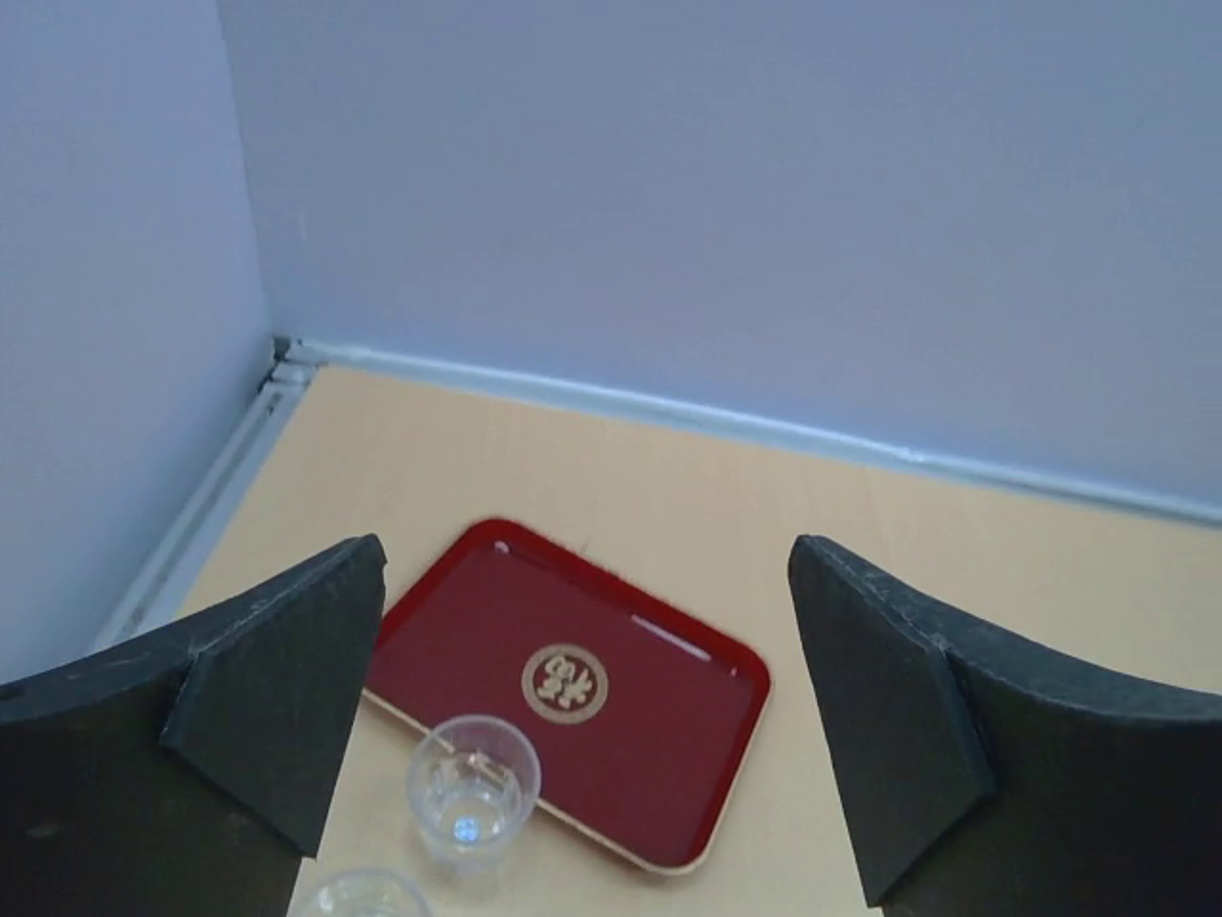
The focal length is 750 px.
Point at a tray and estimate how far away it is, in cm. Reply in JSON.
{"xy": [638, 702], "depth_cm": 47.8}
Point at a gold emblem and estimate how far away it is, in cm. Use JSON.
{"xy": [562, 677], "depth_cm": 48.1}
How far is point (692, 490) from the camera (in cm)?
62.8
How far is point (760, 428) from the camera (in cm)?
70.6
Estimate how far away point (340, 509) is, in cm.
54.5
